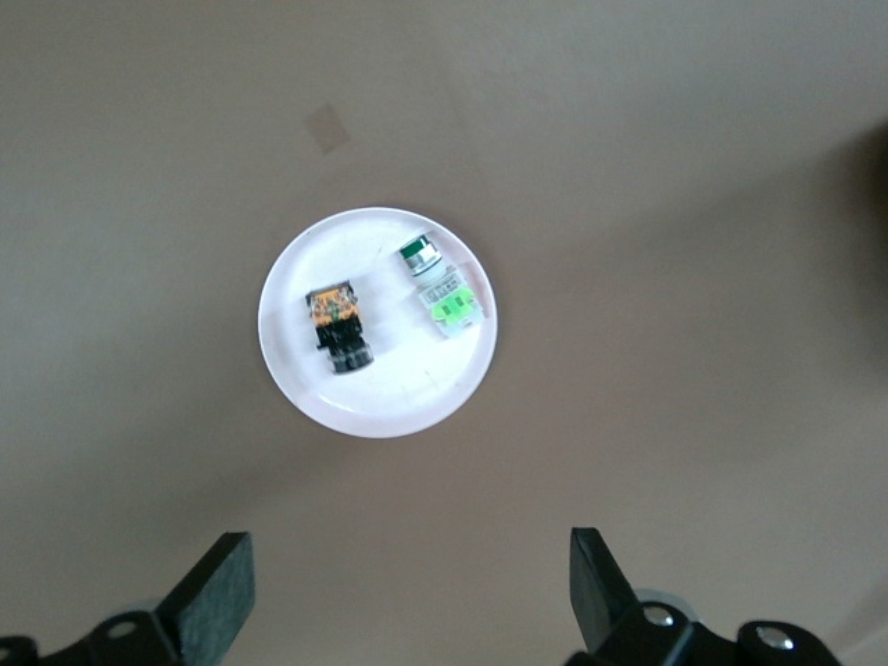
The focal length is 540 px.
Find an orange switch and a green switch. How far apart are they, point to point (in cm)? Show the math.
Orange switch: at (339, 326), depth ≈ 40.8 cm
Green switch: at (443, 292), depth ≈ 40.6 cm
Offset in the image plane ≈ 8.3 cm
Depth offset = 40.8 − 40.6 = 0.2 cm
Total distance = √(offset in the image plane² + depth offset²) = √(8.3² + 0.2²) = 8.3 cm
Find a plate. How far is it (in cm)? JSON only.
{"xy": [376, 416], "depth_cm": 45.4}
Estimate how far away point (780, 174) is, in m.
0.445
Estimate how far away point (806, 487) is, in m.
0.533
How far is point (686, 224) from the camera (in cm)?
44.6
